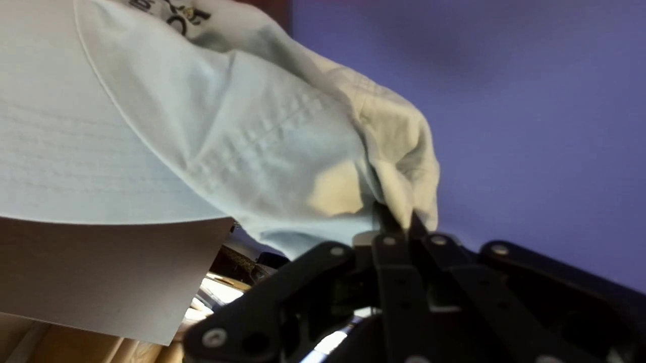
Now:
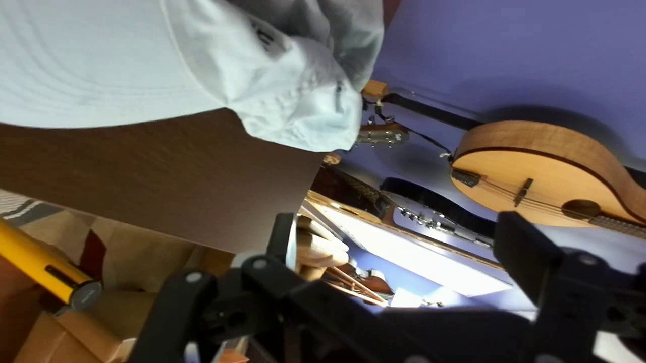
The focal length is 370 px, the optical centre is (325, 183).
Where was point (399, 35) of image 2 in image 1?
hidden
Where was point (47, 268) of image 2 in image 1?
out of view
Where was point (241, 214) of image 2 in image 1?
[152, 306]
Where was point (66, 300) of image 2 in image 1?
out of view
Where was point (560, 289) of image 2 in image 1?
on the gripper
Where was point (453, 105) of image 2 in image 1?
hidden
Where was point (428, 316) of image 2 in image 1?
on the gripper
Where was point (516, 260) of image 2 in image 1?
on the gripper
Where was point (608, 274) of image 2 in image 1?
on the gripper
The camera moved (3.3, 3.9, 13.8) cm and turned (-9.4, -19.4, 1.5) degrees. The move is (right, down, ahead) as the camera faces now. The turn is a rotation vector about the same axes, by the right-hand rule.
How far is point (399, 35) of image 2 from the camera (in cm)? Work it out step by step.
Same point in image 1: hidden, so can't triangulate
Depth by eye ≈ 59.2 cm
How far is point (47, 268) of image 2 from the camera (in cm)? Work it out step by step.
Same point in image 1: out of view, so can't triangulate
Depth by eye ≈ 79.7 cm
